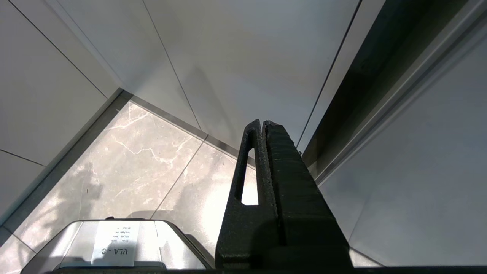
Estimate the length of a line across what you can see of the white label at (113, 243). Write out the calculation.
Physical size ≈ 10.1 cm
Endpoints: (95, 241), (136, 246)
Size in the image = √((136 - 95)² + (246 - 241)²) = 41 px
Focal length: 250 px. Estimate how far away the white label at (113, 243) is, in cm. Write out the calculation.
Depth = focal length × physical size / size in the image = 250 × 10.1 / 41 = 61.6 cm
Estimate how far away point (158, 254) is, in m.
0.577
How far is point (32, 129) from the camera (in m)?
0.710
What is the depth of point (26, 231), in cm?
81.5
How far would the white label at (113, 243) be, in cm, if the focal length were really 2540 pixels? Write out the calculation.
Depth = focal length × physical size / size in the image = 2540 × 10.1 / 41 = 625.7 cm
